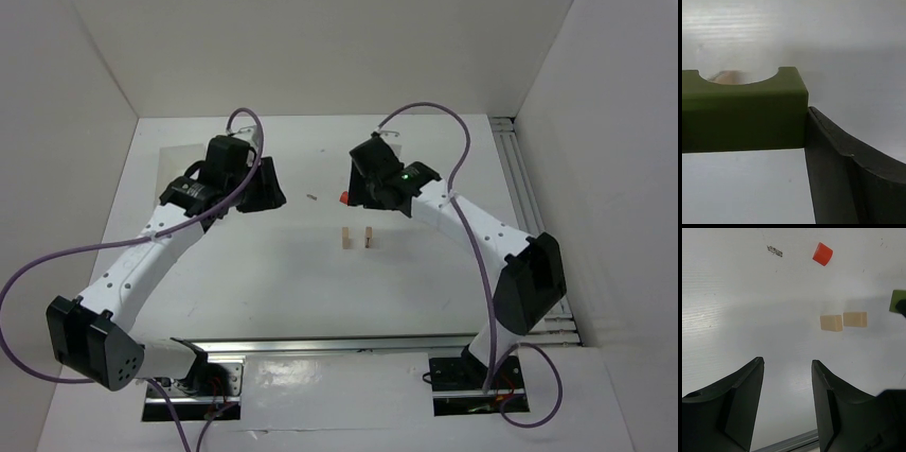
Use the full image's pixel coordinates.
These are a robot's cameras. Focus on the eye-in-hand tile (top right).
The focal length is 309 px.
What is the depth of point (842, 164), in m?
0.084
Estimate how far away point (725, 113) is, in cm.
12.9
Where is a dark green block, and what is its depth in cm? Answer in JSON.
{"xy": [737, 111], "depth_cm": 12.9}
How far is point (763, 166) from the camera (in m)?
0.325
